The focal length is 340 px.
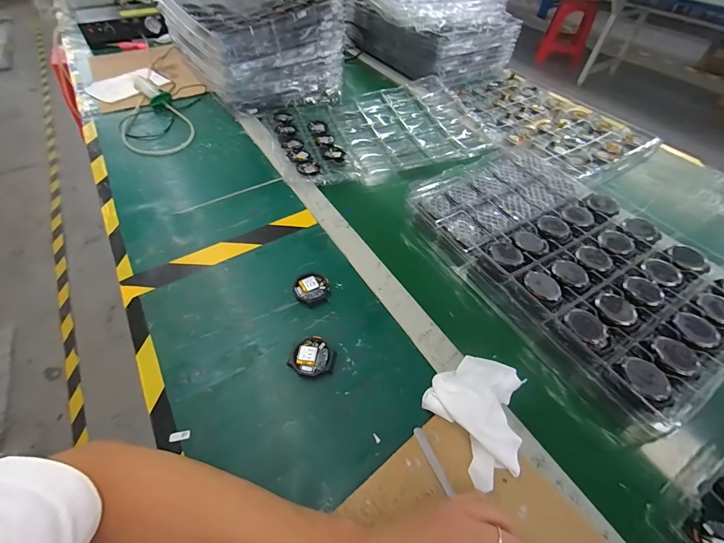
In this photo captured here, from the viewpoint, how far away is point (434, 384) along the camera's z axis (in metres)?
0.376

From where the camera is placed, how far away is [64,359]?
3.944 ft

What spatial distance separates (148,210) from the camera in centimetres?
56.6

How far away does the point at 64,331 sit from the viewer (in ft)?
4.150

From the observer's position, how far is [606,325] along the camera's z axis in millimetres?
422

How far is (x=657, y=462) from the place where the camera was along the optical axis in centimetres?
37.2

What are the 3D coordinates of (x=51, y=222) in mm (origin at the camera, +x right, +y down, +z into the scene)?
(-1546, -245, 1637)

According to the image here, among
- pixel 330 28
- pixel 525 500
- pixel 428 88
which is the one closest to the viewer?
pixel 525 500

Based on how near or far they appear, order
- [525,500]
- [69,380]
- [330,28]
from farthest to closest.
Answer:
[69,380] → [330,28] → [525,500]

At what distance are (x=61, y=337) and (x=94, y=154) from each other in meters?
0.965

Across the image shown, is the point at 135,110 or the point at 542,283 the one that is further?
the point at 135,110

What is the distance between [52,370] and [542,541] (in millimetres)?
1526

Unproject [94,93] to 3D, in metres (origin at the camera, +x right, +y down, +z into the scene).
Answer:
(-0.671, -0.447, 0.820)

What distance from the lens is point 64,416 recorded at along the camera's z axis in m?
1.099

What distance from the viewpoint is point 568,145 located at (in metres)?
0.731

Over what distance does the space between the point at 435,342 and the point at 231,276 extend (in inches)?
11.80

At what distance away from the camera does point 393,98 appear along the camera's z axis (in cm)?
82.6

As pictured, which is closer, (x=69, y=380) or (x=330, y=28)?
(x=330, y=28)

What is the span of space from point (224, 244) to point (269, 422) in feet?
0.939

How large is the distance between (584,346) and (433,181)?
351 mm

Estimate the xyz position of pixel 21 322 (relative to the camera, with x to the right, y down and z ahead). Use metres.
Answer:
(-1.333, 0.197, 1.293)

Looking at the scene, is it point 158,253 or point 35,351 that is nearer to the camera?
point 158,253

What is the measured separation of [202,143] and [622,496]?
0.868 meters
